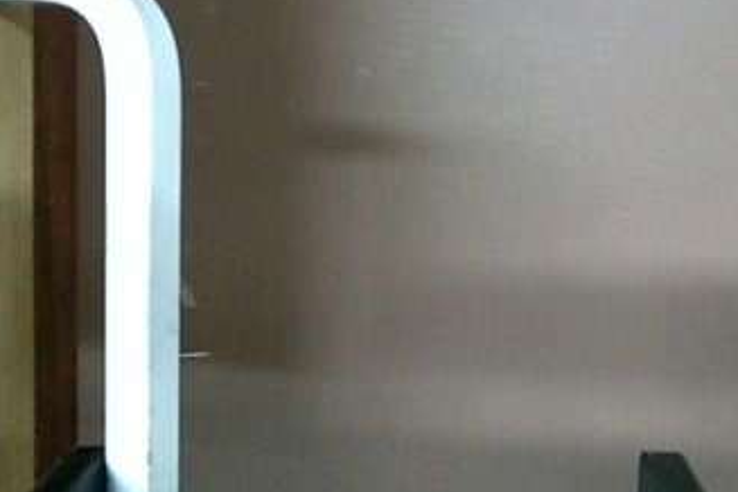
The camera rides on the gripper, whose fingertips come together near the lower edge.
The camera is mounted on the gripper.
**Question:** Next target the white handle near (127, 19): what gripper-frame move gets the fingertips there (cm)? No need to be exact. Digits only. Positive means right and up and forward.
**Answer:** -4, +8, -3

